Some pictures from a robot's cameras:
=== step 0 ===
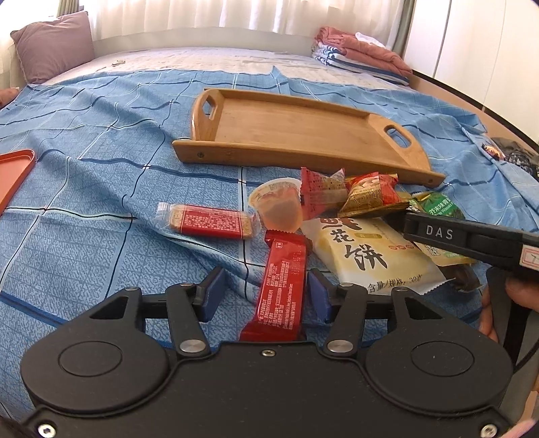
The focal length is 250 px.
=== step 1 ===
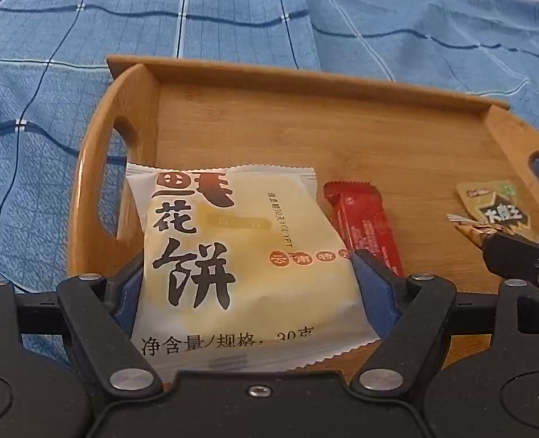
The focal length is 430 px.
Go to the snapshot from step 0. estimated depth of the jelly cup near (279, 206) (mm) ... 196
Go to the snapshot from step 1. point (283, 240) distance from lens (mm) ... 152
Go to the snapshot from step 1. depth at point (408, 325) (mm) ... 82
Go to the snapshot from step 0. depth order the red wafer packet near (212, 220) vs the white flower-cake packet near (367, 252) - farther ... red wafer packet
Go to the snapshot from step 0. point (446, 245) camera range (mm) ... 126
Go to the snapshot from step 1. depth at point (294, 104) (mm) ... 314
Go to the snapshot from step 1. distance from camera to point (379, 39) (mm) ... 438
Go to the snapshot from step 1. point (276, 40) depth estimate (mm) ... 394
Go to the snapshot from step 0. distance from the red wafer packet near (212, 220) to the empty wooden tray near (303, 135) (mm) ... 226
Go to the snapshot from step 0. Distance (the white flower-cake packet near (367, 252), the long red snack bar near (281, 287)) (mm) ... 61
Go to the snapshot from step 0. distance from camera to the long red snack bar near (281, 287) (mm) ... 148
